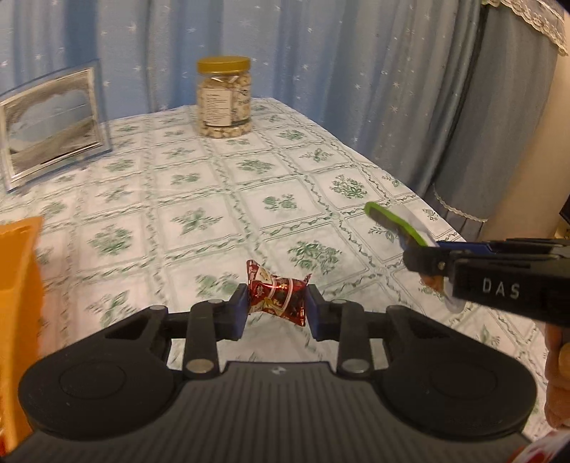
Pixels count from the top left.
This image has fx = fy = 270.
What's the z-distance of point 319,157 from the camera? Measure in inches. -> About 16.0 in
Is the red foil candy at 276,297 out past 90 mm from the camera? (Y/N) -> Y
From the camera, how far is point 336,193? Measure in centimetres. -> About 34.3 cm
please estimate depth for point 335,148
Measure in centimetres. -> About 43.4 cm
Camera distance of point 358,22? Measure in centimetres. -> About 62.1 cm
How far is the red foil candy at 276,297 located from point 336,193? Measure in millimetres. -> About 227 mm
